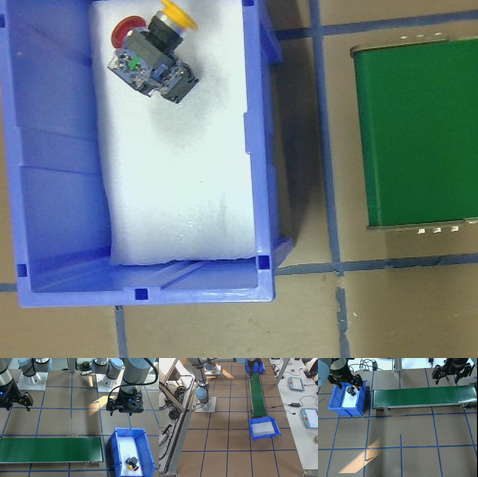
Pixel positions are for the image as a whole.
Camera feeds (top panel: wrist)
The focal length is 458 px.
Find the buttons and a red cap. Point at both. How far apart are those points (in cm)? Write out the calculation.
Buttons: pixel (152, 65), depth ≈ 38.2 cm
Red cap: pixel (128, 29), depth ≈ 41.0 cm
Difference across the image ≈ 5.3 cm
Depth difference = 41.0 − 38.2 = 2.8 cm
Distance = √(difference across the image² + depth difference²) = √(5.3² + 2.8²) = 6.0 cm
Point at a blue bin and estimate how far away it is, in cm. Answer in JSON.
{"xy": [43, 168], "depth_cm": 37.4}
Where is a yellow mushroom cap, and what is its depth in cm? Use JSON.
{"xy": [178, 12], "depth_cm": 37.7}
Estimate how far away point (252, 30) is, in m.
0.330
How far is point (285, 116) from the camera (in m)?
0.466
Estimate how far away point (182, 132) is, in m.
0.446
